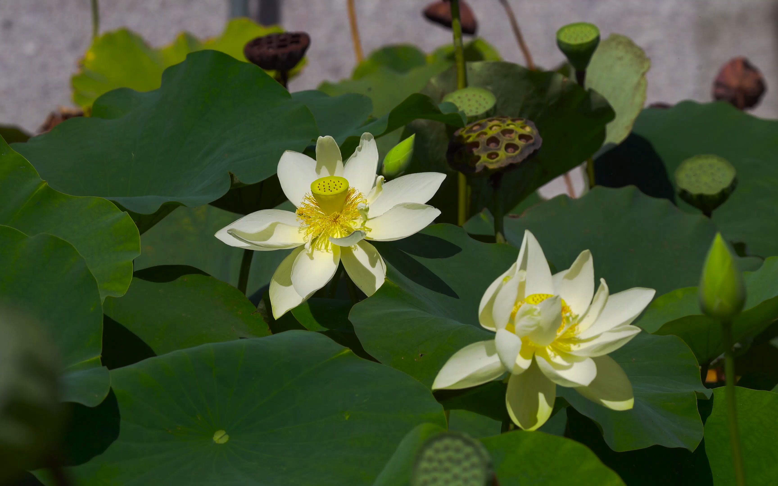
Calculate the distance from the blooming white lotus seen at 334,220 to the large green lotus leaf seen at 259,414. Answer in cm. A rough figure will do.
The blooming white lotus seen at 334,220 and the large green lotus leaf seen at 259,414 sit about 21cm from each other.

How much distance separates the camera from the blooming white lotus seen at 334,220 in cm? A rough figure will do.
The image puts the blooming white lotus seen at 334,220 at a depth of 105cm.

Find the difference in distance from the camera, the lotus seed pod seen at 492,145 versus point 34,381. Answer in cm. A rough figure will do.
The camera's distance to the lotus seed pod seen at 492,145 is greater than its distance to point 34,381 by 59cm.

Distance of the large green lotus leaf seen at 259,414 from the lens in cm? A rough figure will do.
The image puts the large green lotus leaf seen at 259,414 at a depth of 94cm.

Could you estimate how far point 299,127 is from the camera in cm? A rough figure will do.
The image puts point 299,127 at a depth of 122cm.

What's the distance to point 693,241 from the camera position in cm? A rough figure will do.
From the lens, point 693,241 is about 133cm away.

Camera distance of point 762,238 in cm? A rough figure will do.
The camera's distance to point 762,238 comes out to 149cm.

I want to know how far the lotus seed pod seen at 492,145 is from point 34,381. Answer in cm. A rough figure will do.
The estimated distance from point 34,381 to the lotus seed pod seen at 492,145 is 69cm.

